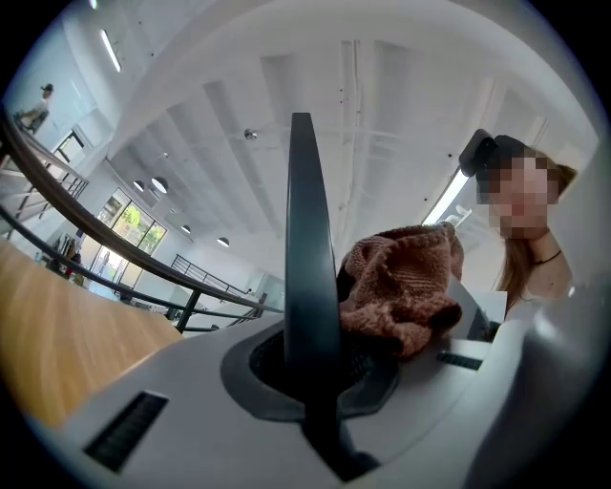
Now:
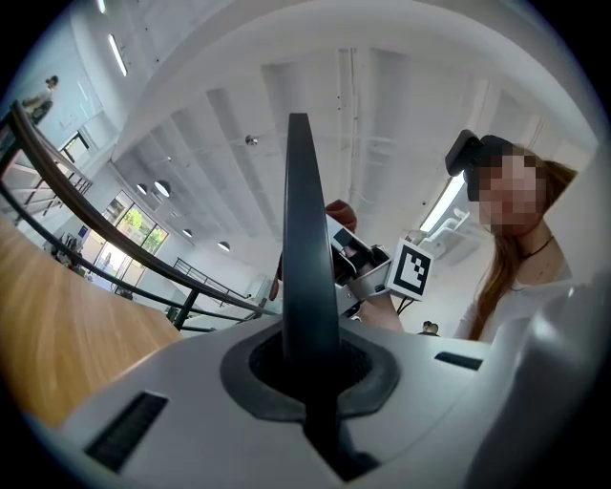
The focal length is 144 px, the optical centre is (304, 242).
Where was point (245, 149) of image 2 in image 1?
[244, 143]
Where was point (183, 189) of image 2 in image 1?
[181, 185]
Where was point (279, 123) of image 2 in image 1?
[279, 116]
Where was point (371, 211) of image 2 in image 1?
[373, 206]
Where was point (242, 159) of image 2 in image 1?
[240, 154]
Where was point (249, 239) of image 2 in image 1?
[249, 234]
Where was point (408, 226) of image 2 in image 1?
[409, 222]
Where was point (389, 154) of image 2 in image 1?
[392, 149]
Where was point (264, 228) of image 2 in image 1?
[264, 223]
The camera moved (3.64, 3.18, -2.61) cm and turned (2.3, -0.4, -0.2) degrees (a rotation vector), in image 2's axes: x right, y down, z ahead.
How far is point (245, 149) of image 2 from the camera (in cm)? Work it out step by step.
Match in image 1: (244, 143)
Lens distortion: too large to triangulate
Estimated depth ≈ 300.7 cm
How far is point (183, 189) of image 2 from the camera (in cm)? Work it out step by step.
Match in image 1: (181, 185)
Lens distortion: too large to triangulate
Estimated depth ≈ 484.9 cm
